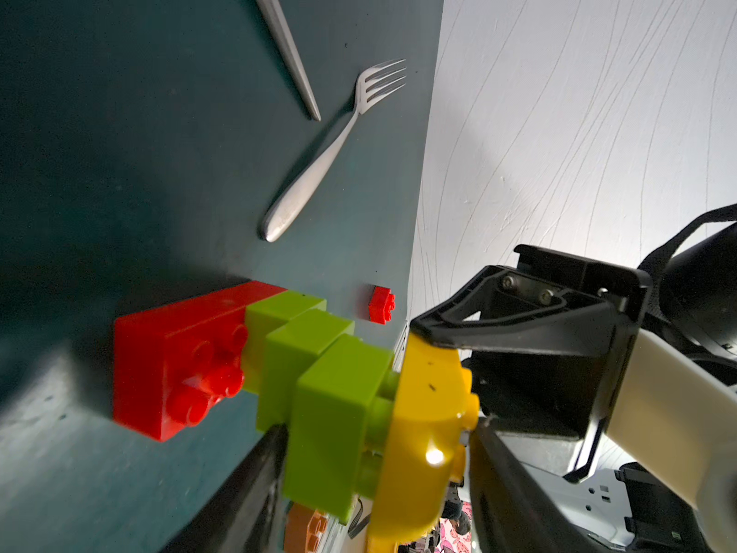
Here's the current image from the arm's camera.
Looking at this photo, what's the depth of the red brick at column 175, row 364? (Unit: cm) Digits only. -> 9.2
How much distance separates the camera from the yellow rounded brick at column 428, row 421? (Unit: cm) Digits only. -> 7.5
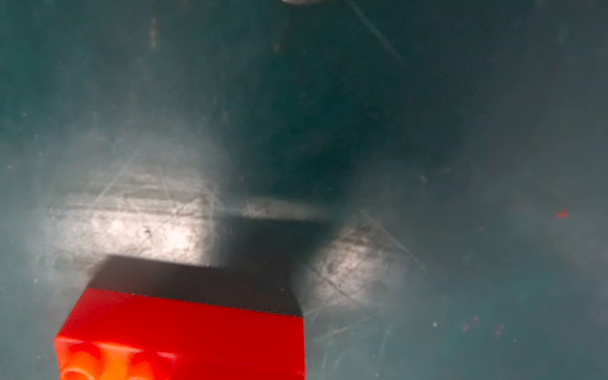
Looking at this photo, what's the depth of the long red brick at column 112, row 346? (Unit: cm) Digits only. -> 9.1
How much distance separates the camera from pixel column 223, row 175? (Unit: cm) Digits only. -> 9.8
